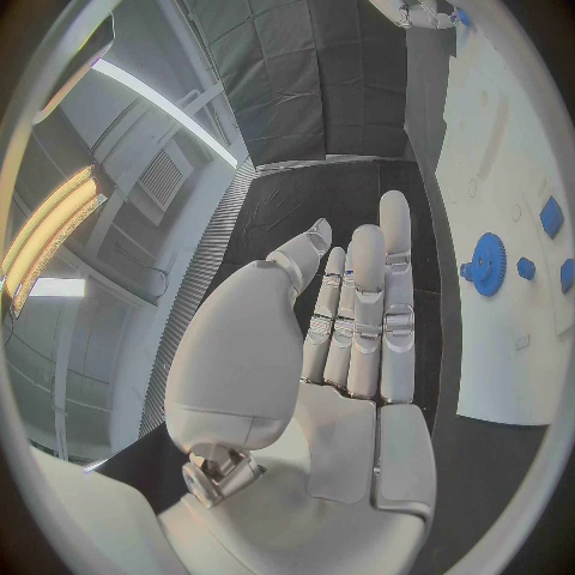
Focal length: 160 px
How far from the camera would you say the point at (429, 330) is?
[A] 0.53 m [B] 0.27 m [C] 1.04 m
A
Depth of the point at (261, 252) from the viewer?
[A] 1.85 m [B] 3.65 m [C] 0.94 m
C
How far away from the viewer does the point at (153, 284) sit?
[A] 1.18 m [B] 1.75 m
A
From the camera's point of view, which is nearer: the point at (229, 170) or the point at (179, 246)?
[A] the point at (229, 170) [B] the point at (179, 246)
B
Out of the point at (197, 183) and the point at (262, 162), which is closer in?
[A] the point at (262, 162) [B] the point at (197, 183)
A
